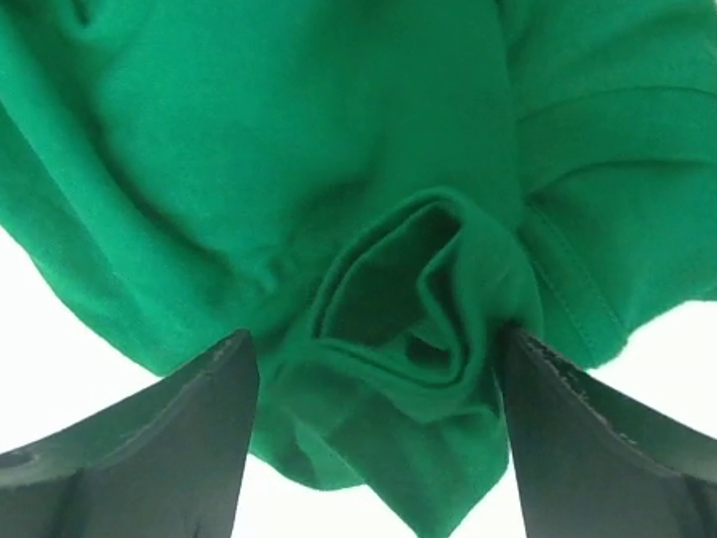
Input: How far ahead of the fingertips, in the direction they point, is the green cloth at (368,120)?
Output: About 0.029 m
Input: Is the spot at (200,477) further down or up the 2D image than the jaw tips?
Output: Down
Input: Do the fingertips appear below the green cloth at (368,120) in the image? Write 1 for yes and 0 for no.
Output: 1
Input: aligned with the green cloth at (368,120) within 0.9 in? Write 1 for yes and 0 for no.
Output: 0
